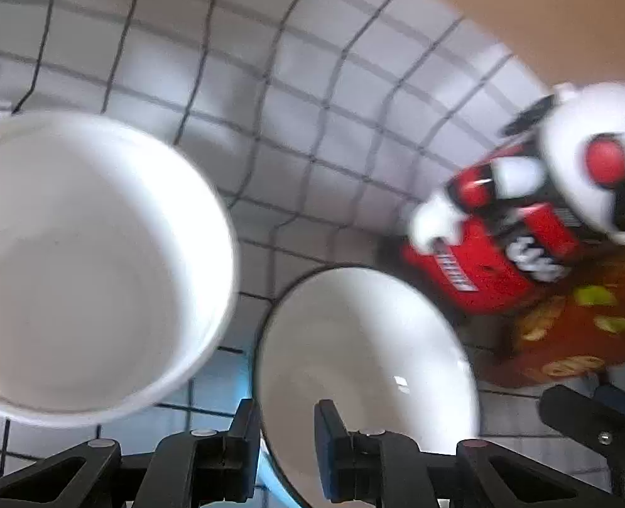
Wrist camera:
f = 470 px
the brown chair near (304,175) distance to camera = No brown chair in this image.
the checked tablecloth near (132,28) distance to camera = 0.215 m.
